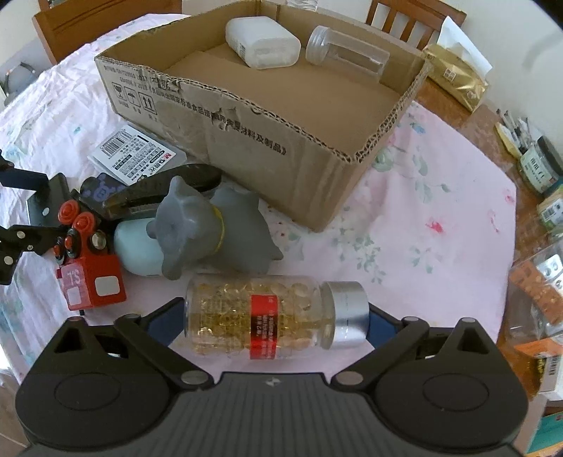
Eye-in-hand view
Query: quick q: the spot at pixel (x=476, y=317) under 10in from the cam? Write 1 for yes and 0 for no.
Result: 1
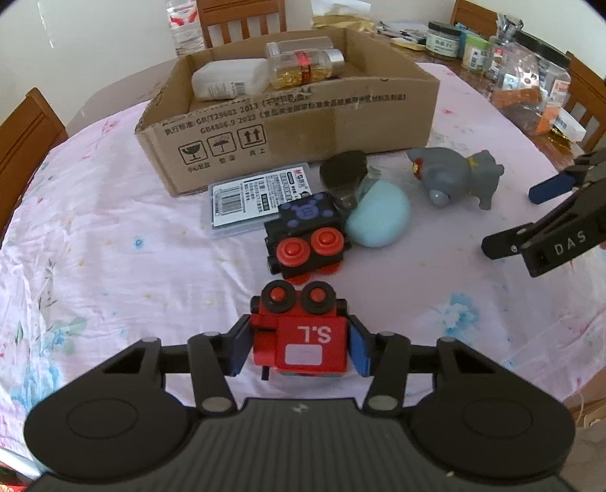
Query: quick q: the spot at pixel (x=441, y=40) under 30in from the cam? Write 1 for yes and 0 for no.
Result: 1
